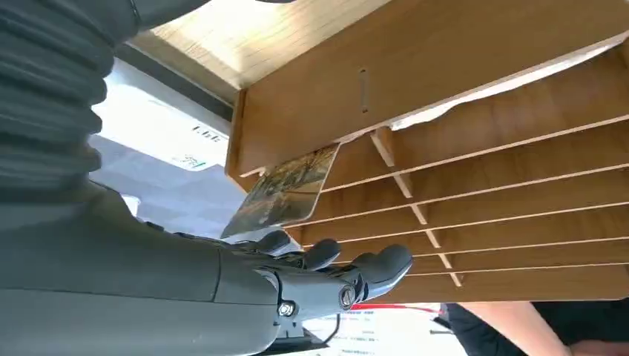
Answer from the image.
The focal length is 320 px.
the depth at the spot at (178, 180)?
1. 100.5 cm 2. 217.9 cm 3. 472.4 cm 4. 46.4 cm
2.

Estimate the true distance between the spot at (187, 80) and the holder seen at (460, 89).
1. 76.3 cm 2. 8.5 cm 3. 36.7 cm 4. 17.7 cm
4.

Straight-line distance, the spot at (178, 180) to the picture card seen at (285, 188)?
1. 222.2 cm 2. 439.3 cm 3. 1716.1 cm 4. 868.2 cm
1.

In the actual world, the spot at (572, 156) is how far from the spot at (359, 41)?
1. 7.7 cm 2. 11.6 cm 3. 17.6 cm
2.

